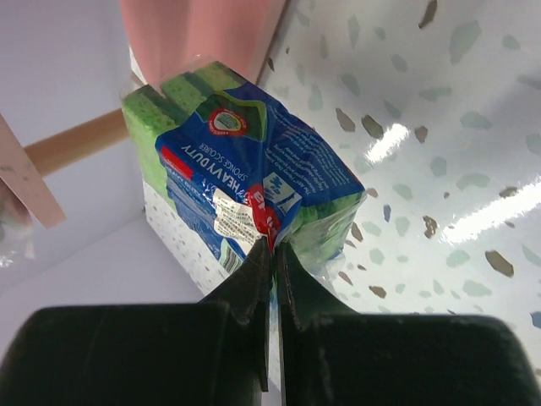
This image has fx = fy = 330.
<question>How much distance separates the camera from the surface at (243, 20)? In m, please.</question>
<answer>Estimated at 0.218 meters.</answer>
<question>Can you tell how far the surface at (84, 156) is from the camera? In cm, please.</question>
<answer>Looks like 32.0 centimeters.</answer>
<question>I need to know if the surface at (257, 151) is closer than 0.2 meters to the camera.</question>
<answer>Yes.</answer>
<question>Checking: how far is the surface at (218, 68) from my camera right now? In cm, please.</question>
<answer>It's roughly 17.3 centimeters from the lens.</answer>
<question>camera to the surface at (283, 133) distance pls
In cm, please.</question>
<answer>It's about 15.3 centimeters away.</answer>
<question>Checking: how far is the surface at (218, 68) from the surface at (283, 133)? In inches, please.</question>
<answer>Close to 2.2 inches.</answer>
